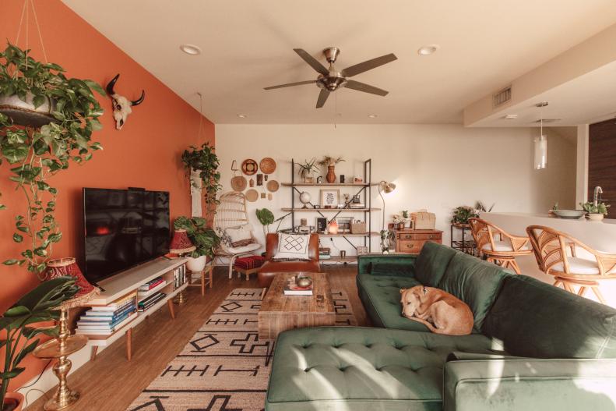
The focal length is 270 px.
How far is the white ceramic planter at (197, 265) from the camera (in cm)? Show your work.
Edges: (186, 264), (206, 264)
True size ≈ 26.8 cm
Size in pixels = 206 − 186 = 20 px
Distance = focal length × true size ÷ size in pixels = 270 × 26.8 ÷ 20 = 361.8 cm
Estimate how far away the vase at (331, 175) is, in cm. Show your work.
Edges: (331, 164), (330, 183)
True size ≈ 36.0 cm
Size in pixels = √((331 − 330)² + (183 − 164)²) = 19 px
Distance = focal length × true size ÷ size in pixels = 270 × 36.0 ÷ 19 = 511.6 cm
